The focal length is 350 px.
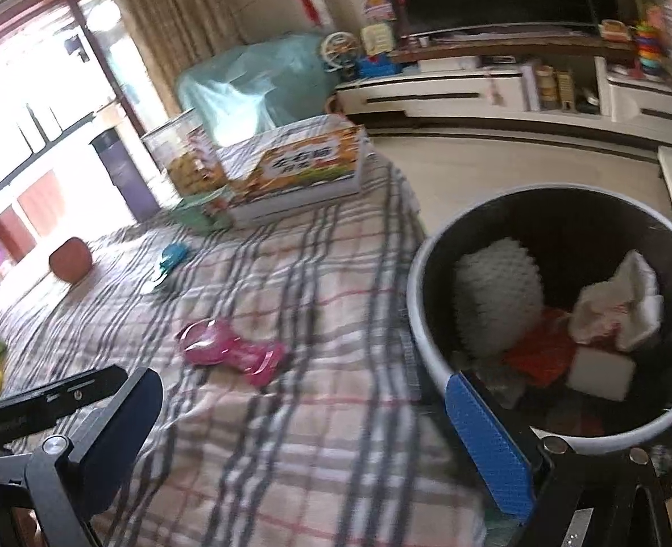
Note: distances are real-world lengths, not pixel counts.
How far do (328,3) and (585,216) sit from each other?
7.553 feet

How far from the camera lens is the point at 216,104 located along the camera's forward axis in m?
1.947

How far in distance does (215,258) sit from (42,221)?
11.355 ft

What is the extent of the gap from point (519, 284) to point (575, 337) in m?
0.055

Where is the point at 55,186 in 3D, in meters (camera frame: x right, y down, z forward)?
(-2.714, -0.860, 2.543)

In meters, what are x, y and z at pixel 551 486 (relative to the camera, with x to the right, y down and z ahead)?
(0.046, 0.044, 0.053)

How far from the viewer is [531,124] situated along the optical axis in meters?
1.317

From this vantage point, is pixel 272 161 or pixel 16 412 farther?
pixel 272 161

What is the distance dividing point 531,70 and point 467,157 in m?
0.528

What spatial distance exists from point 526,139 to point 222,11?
95.92 inches

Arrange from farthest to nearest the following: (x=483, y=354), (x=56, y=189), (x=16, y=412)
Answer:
(x=56, y=189) → (x=483, y=354) → (x=16, y=412)

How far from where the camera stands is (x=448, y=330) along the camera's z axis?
9.19 inches

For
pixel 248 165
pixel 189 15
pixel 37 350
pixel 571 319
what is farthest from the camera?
pixel 189 15

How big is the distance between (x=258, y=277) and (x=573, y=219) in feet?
0.881

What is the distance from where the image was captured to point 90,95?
8.363ft

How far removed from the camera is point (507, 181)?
1180 millimetres

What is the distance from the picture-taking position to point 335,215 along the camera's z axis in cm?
34.0

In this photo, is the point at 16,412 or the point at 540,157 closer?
the point at 16,412

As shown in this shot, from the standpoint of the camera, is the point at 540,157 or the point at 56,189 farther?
the point at 56,189

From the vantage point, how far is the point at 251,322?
26.9 cm

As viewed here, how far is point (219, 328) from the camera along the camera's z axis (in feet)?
0.854

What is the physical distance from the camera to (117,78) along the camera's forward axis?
1.885m

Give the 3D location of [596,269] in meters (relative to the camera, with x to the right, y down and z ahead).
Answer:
(0.209, -0.003, 0.224)
